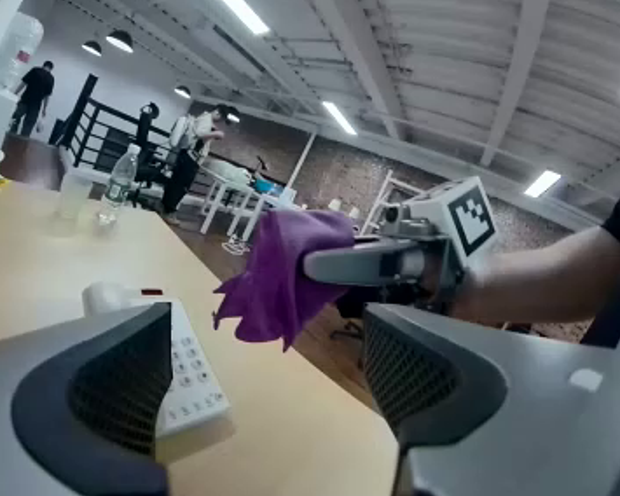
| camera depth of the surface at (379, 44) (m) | 2.5 |
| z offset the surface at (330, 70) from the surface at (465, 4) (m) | 2.1 |
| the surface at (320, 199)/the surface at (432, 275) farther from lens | surface at (320, 199) |
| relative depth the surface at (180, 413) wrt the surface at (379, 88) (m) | -2.7 |
